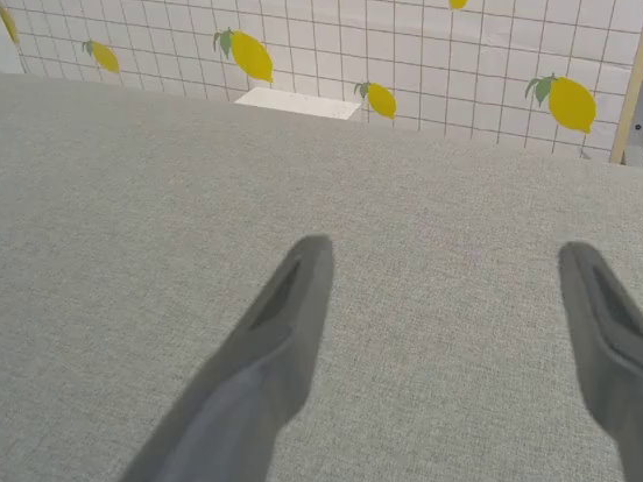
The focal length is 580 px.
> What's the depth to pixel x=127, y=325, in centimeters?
31.6 centimeters
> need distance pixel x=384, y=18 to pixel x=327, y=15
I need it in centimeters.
10.3 centimeters
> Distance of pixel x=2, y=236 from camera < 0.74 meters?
yes
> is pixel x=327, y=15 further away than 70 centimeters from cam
yes
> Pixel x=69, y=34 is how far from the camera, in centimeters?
123.1 centimeters
